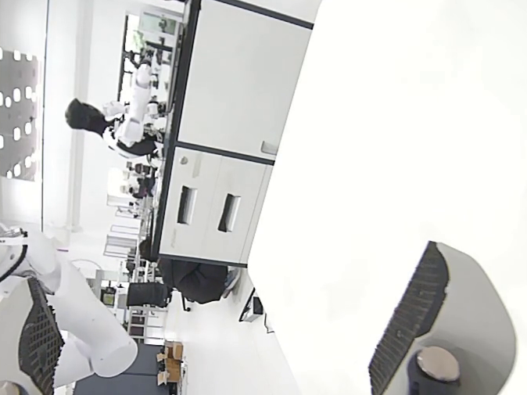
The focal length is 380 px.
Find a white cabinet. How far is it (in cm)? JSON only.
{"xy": [226, 170], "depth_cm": 107.1}
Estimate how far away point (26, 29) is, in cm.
623.4
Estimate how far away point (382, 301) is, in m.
0.417
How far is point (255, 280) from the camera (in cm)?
84.0
